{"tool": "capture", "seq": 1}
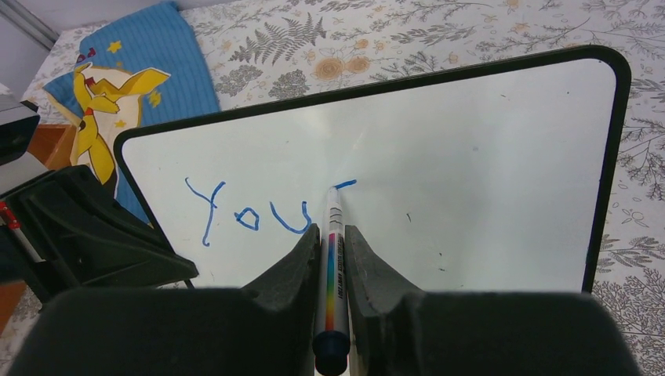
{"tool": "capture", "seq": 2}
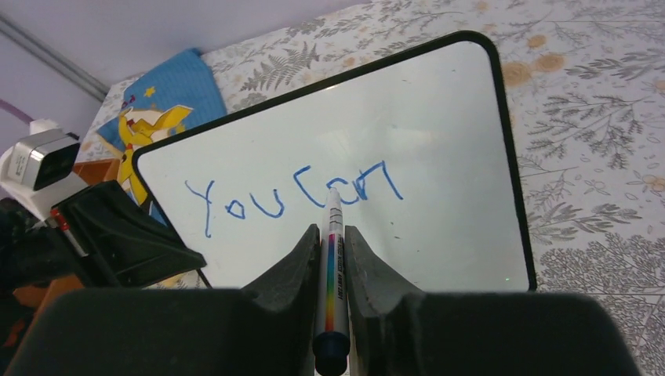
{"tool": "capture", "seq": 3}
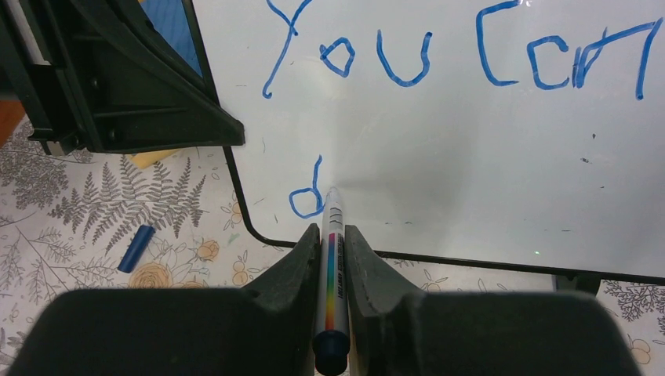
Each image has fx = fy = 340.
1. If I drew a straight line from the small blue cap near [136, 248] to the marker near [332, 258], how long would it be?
24.0 cm
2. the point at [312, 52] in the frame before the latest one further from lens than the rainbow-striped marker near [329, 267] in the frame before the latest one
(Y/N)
Y
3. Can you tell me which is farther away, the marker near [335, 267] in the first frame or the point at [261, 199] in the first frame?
the point at [261, 199] in the first frame
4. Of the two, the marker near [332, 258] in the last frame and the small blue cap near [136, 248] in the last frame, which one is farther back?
the small blue cap
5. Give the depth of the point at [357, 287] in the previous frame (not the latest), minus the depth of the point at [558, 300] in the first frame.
4.8 cm
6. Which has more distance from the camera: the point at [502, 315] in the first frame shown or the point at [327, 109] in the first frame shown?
the point at [327, 109] in the first frame shown
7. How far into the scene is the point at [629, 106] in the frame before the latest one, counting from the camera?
33.1 cm
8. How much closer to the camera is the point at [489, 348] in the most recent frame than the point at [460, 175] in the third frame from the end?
16.4 cm
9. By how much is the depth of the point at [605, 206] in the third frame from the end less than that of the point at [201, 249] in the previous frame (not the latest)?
13.6 cm
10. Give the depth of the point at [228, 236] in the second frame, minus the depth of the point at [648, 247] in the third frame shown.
10.8 cm
